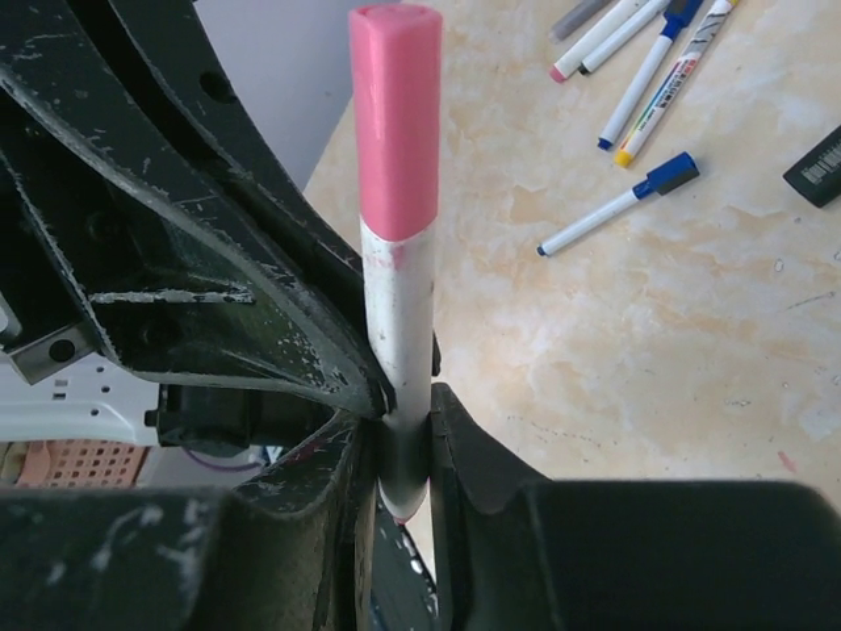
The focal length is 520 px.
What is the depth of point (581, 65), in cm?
34.8
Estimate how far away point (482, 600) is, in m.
0.057
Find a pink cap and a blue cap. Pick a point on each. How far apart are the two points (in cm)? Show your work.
Pink cap: at (396, 38), depth ≈ 6.1 cm
Blue cap: at (673, 174), depth ≈ 28.1 cm
Difference across the image ≈ 14.9 cm
Depth difference = 28.1 - 6.1 = 22.0 cm
Distance = √(difference across the image² + depth difference²) = √(14.9² + 22.0²) = 26.6 cm
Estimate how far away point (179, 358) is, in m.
0.133
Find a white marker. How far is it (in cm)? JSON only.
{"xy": [585, 42], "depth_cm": 34.4}
